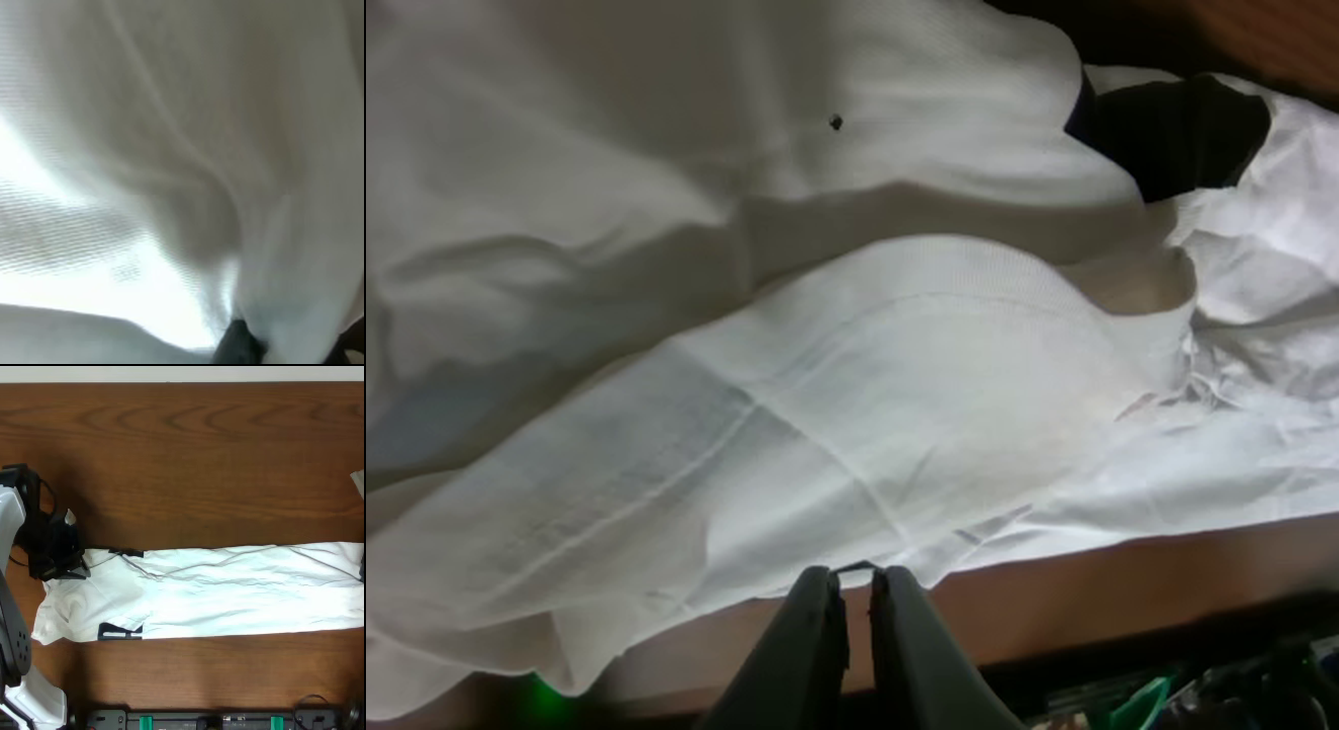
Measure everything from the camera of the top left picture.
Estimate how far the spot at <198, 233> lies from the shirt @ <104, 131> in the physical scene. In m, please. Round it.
roughly 0.02 m
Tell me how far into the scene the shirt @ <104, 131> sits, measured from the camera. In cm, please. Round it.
roughly 8 cm
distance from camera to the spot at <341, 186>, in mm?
roughly 72 mm
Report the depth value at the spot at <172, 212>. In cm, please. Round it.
roughly 8 cm
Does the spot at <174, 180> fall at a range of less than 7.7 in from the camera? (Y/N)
Y
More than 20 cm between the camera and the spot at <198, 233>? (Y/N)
N
